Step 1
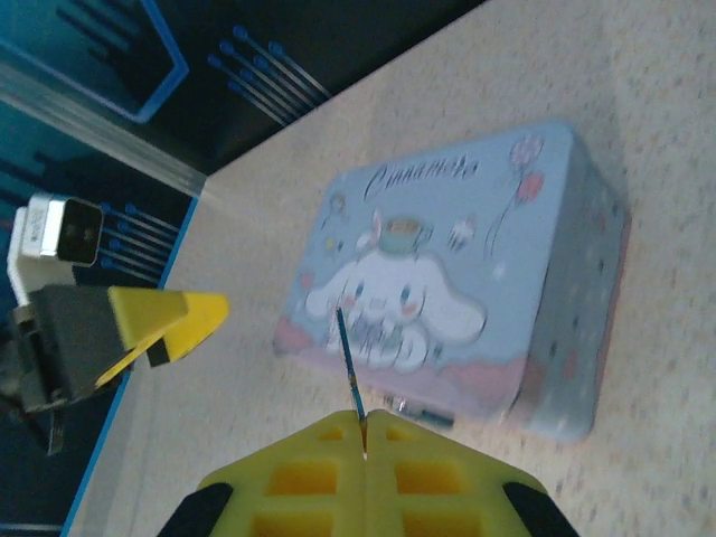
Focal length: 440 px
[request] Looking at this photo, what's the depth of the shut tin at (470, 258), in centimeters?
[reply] around 18.8 cm
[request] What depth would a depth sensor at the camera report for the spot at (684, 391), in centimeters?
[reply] around 17.8 cm
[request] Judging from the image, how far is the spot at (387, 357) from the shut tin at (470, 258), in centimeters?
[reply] around 5.9 cm
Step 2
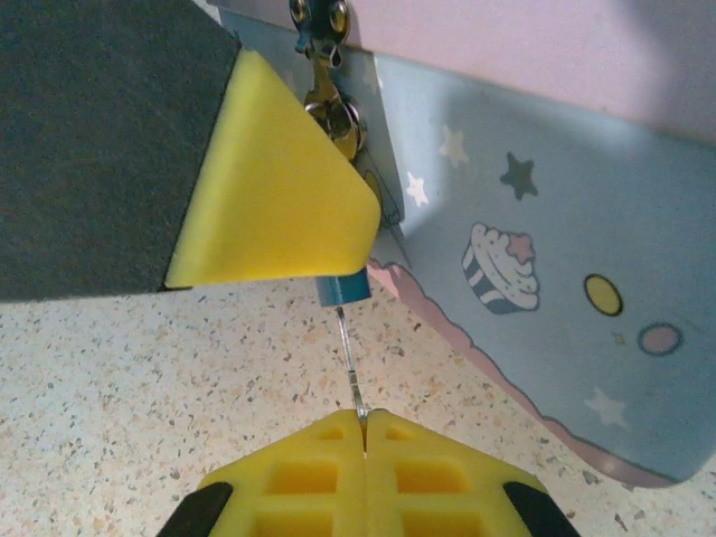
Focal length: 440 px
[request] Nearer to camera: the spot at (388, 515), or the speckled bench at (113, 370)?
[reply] the spot at (388, 515)
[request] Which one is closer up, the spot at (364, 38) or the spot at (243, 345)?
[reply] the spot at (364, 38)
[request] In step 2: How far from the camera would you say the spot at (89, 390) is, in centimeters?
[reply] around 19.7 cm
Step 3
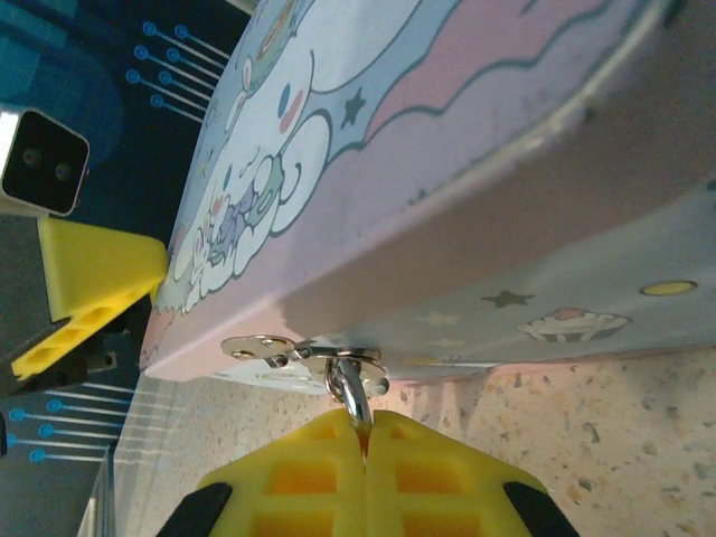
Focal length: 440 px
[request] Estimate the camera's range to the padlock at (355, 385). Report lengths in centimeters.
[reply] around 8.8 cm
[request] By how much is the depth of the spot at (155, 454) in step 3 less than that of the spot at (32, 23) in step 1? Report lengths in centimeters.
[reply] 18.8 cm
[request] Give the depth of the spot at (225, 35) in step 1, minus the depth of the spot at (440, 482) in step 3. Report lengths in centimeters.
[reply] 45.1 cm
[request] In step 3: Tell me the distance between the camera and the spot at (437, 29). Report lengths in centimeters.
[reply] around 4.8 cm
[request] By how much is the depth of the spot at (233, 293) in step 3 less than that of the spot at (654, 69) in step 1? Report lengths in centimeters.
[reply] 16.2 cm
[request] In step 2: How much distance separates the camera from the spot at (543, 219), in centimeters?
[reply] around 6.1 cm
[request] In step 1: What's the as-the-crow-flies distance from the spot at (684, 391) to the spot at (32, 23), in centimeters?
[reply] around 81.3 cm
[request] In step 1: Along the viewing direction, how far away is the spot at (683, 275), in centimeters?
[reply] around 19.4 cm
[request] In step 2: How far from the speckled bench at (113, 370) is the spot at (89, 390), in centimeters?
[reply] around 1.4 cm
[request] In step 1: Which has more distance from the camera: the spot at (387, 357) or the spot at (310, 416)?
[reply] the spot at (310, 416)
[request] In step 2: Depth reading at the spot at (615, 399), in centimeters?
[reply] around 6.5 cm
